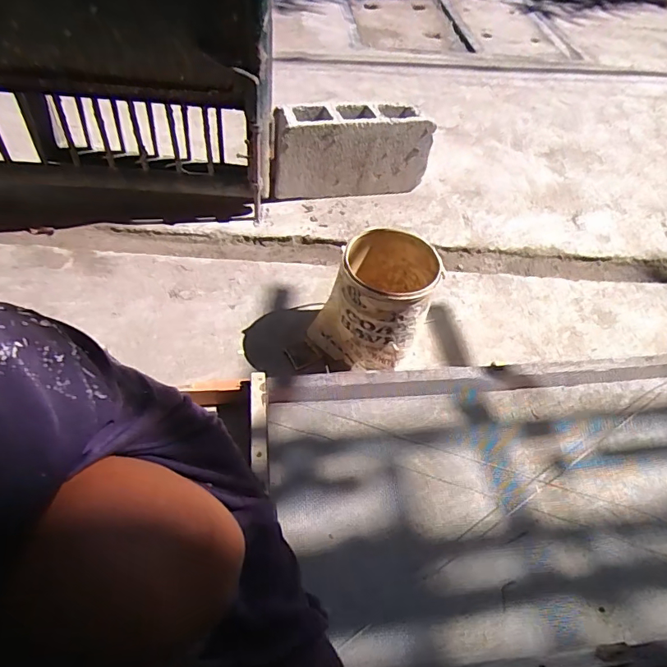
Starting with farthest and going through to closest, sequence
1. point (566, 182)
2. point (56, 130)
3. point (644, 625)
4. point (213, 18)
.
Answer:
point (566, 182)
point (56, 130)
point (213, 18)
point (644, 625)

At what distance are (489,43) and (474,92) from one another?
66.6 centimetres

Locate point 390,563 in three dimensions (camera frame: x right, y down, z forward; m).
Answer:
(0.082, 0.330, 0.692)

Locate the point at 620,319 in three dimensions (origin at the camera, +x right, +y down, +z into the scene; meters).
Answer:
(0.640, -0.030, 1.077)

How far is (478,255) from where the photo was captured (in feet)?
3.96

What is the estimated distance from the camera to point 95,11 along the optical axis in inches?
33.35

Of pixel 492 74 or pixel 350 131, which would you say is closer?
pixel 350 131

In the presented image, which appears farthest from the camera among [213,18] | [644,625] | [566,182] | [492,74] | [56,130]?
[492,74]

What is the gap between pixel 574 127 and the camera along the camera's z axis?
5.636 feet

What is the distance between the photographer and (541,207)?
1357 mm

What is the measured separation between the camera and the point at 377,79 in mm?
1802

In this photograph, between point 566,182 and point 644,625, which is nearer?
point 644,625

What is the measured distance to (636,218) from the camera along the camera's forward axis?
4.430 ft

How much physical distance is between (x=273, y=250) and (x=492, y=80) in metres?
1.35

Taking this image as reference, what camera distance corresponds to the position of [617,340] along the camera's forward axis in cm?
103.9

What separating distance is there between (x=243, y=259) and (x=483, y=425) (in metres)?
0.63

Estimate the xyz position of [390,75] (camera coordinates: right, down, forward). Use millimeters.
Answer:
(217, -980, 1838)

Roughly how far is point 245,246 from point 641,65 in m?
2.19

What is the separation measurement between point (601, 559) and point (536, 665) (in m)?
0.23

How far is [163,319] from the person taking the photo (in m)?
0.96

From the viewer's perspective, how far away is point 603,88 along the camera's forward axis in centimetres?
194.2

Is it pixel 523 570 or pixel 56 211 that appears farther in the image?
pixel 56 211

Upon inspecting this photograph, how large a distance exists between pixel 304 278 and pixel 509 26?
2.14 m
